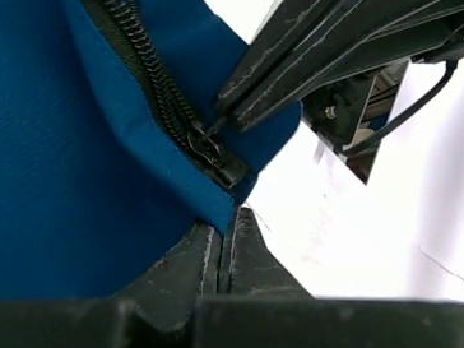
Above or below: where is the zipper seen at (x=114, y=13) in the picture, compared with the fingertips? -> The zipper seen at (x=114, y=13) appears above the fingertips in the picture.
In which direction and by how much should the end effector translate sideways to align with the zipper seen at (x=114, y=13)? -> About 3.3 centimetres left, I think.
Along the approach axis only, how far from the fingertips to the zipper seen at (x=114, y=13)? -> Around 4.2 centimetres to go.
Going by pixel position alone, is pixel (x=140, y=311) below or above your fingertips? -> In the photo, pixel (x=140, y=311) is below the fingertips.
